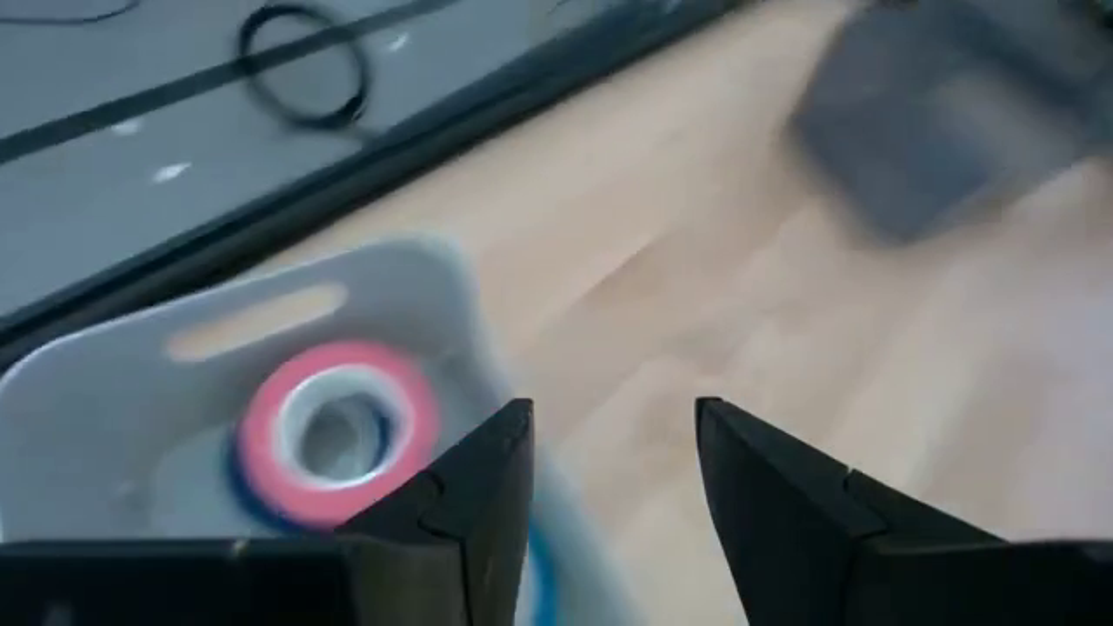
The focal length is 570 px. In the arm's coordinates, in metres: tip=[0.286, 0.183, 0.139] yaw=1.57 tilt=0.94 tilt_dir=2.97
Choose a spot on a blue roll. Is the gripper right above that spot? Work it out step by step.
Blue roll: pixel (261, 498)
Spot straight below the gripper: (510, 552)
Error right in the picture: about -0.087 m
Error up in the picture: about 0.006 m
Picture right, in the arm's axes = (cos(yaw), sin(yaw)) = (cos(1.57), sin(1.57)) = (0.001, 1.000)
Picture up, in the arm's axes = (-sin(yaw), cos(yaw)) = (-1.000, 0.001)
Move = error right * picture right + error up * picture up = -0.087 * (0.001, 1.000) + 0.006 * (-1.000, 0.001) = (-0.006, -0.087) m
Goal = tip + move = (0.286, 0.183) + (-0.006, -0.087) = (0.280, 0.096) m
Distance to move = sqrt((-0.006)^2 + (-0.087)^2) = 0.087 m
Lined up (within 0.02 m)? 0.087 >= 0.02, so no
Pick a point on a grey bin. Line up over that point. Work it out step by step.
Grey bin: pixel (207, 376)
Spot straight below the gripper: (510, 552)
Error right in the picture: about -0.114 m
Error up in the picture: about 0.045 m
Picture right, in the arm's axes = (cos(yaw), sin(yaw)) = (cos(1.57), sin(1.57)) = (0.001, 1.000)
Picture up, in the arm's axes = (-sin(yaw), cos(yaw)) = (-1.000, 0.001)
Move = error right * picture right + error up * picture up = -0.114 * (0.001, 1.000) + 0.045 * (-1.000, 0.001) = (-0.045, -0.114) m
Goal = tip + move = (0.286, 0.183) + (-0.045, -0.114) = (0.241, 0.069) m
Distance to move = sqrt((-0.045)^2 + (-0.114)^2) = 0.123 m
Lined up before the move (within 0.02 m)? 0.123 >= 0.02, so no
